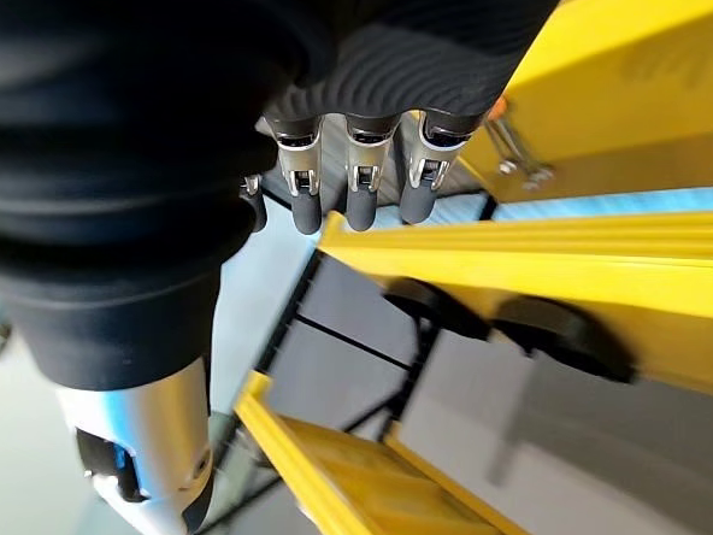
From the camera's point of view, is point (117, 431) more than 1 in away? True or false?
true

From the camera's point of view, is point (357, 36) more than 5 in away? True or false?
false

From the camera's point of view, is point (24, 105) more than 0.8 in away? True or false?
true

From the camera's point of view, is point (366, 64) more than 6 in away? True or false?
false

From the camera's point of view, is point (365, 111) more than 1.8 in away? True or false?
true

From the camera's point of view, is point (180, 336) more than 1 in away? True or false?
true

